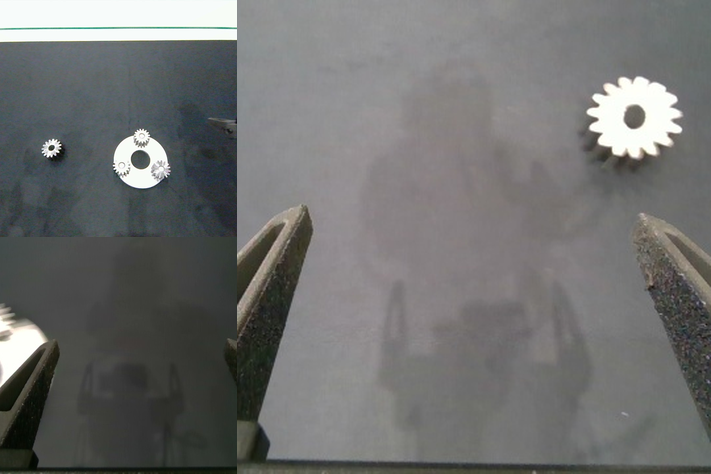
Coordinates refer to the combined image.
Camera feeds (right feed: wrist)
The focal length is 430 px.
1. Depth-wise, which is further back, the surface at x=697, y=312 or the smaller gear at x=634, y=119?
The smaller gear at x=634, y=119 is farther.
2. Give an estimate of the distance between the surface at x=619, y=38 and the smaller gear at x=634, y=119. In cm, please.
Just about 6.9 centimetres.
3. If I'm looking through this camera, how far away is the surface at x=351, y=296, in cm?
Around 28.0 centimetres.
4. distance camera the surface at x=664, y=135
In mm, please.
257 millimetres or so.
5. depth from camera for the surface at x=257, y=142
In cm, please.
The camera is 29.3 centimetres from the surface at x=257, y=142.
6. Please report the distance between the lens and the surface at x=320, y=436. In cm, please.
The depth is 26.9 centimetres.
